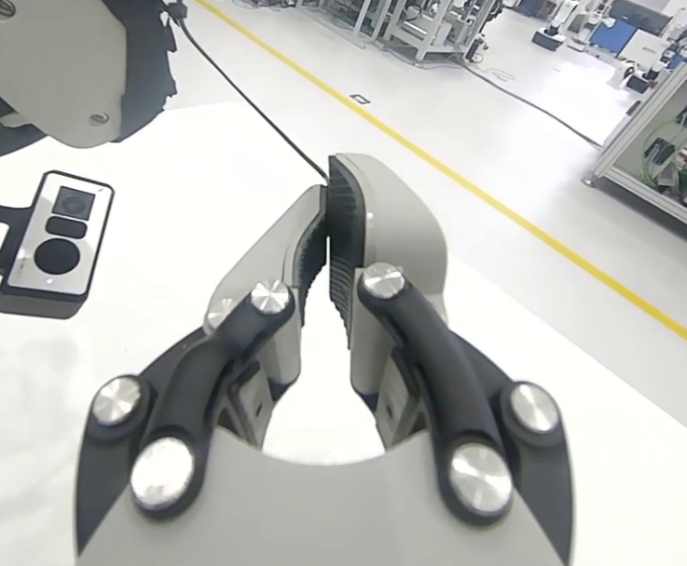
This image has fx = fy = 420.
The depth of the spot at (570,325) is 1824 millimeters.
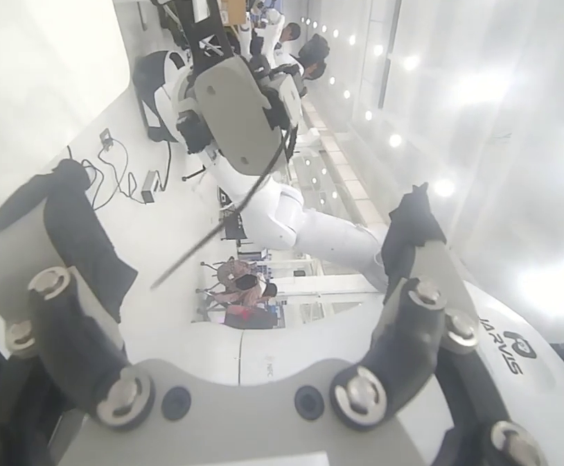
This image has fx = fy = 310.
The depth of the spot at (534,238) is 4449 millimeters.
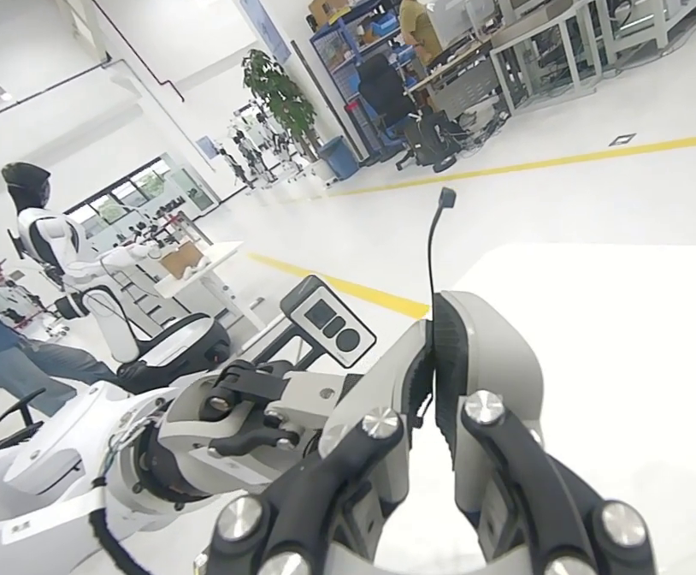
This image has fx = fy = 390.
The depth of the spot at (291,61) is 5242 millimeters.
